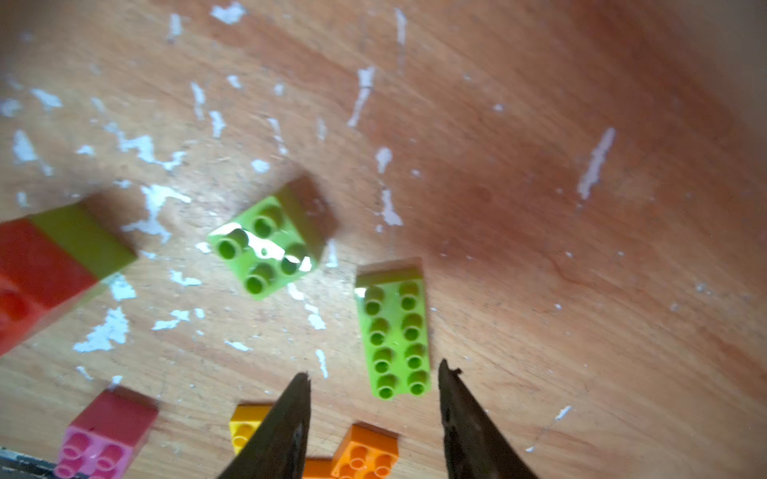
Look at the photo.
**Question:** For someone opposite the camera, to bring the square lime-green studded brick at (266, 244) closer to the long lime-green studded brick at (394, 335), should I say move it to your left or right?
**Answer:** left

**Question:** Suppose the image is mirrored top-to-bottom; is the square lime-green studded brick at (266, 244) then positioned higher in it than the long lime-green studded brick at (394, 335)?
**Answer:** no

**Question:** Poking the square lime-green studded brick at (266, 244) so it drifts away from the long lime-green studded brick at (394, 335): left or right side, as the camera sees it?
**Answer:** right

